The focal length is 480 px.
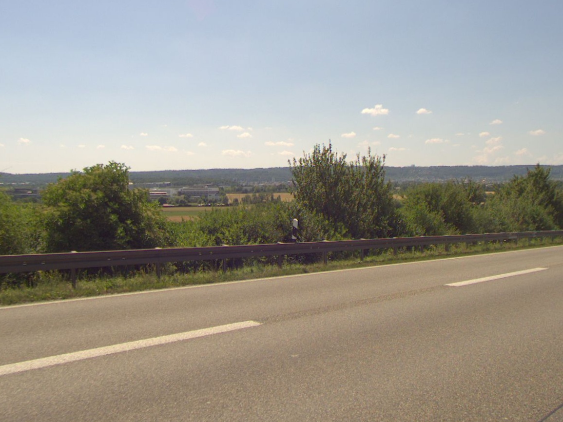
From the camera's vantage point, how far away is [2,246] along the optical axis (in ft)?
37.4

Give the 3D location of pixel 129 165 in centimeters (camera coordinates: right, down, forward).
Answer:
(-436, -125, 1356)

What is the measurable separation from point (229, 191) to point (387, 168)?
33.8ft

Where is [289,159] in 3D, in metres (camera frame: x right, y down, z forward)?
(0.34, -2.34, 22.93)

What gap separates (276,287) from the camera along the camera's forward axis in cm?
1006

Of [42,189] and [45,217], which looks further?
[42,189]

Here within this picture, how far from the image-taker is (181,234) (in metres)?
16.5

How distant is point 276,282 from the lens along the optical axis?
1067 cm

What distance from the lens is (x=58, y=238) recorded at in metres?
11.6

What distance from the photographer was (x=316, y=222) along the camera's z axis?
20539 mm

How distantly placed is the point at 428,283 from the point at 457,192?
22.8 meters

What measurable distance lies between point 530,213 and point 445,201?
40.1 ft

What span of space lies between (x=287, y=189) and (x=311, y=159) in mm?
1792

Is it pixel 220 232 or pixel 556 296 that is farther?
pixel 220 232

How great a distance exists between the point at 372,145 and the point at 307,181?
555 cm

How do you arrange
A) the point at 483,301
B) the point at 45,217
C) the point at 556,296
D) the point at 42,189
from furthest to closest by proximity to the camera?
the point at 42,189, the point at 45,217, the point at 556,296, the point at 483,301

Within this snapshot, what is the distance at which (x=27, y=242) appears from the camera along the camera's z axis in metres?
12.0

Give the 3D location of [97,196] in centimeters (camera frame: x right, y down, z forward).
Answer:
(-485, -37, 1237)

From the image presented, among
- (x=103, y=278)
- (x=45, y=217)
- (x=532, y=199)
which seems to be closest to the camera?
(x=103, y=278)

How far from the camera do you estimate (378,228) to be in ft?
76.4

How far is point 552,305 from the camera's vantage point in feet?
28.2

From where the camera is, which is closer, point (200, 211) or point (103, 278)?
point (103, 278)

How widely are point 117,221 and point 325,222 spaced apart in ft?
32.2
